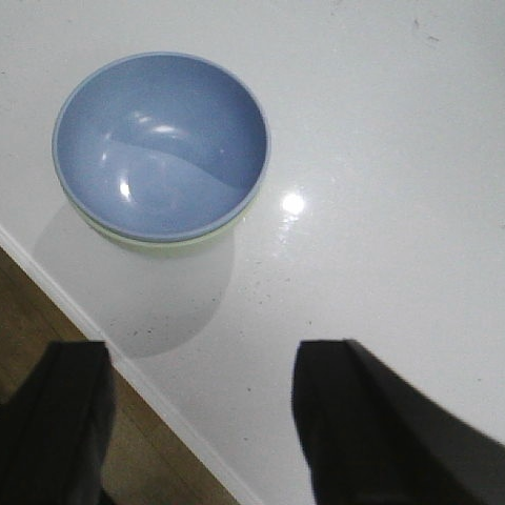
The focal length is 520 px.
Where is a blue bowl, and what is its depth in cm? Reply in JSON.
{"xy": [160, 141], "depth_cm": 37.9}
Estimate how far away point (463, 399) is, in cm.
32.5
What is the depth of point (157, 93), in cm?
36.4
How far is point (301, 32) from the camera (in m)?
0.472
